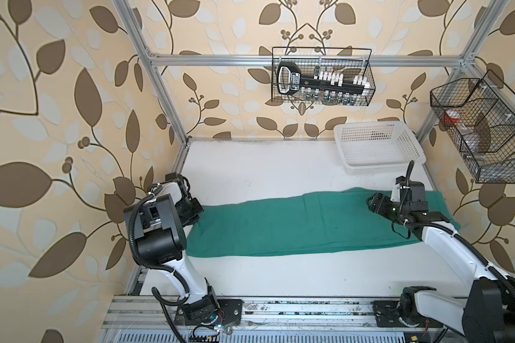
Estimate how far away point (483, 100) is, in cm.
81.7
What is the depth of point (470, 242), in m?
0.928
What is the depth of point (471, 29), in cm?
86.4
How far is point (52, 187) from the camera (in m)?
0.577
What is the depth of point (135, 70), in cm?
88.7
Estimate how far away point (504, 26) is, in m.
0.796
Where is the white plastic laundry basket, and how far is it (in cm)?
(384, 146), 119.8 cm
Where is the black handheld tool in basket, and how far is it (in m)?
(290, 79), 0.862 m
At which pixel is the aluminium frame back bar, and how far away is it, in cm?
(156, 60), 92.7 cm
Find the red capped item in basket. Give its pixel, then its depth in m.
(451, 114), 0.890 m
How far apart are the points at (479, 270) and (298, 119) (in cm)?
88.1
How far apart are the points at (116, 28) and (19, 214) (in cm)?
61.4
